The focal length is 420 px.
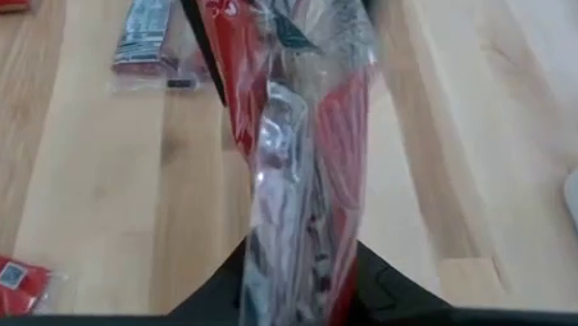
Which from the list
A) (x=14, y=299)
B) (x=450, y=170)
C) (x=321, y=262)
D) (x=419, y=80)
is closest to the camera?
(x=321, y=262)

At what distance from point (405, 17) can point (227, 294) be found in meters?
0.359

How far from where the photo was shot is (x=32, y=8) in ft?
1.114

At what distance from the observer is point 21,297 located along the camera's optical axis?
0.710 ft

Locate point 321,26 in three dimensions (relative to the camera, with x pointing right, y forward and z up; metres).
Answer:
(0.006, 0.085, 0.028)

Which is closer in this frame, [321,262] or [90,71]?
[321,262]

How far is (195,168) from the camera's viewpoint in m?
0.280

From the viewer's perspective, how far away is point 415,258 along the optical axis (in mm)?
264

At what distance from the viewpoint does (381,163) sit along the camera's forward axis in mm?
296

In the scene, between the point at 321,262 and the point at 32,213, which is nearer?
the point at 321,262

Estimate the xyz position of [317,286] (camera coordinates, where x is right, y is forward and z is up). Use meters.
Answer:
(0.005, 0.070, -0.020)

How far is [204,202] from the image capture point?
0.269 m

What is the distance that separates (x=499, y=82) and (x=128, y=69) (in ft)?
0.956

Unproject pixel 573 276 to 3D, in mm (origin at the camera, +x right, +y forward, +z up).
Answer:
(172, 268, -69)

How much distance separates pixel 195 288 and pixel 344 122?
0.193m

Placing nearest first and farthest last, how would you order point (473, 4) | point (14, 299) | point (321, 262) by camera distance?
point (321, 262) → point (14, 299) → point (473, 4)

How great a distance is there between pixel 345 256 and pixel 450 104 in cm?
28.4

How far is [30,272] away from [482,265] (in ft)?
0.887

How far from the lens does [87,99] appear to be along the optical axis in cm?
30.0

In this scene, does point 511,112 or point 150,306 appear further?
point 511,112

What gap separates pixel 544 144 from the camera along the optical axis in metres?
0.316

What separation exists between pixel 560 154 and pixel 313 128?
0.303 metres

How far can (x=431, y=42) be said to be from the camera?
14.11 inches
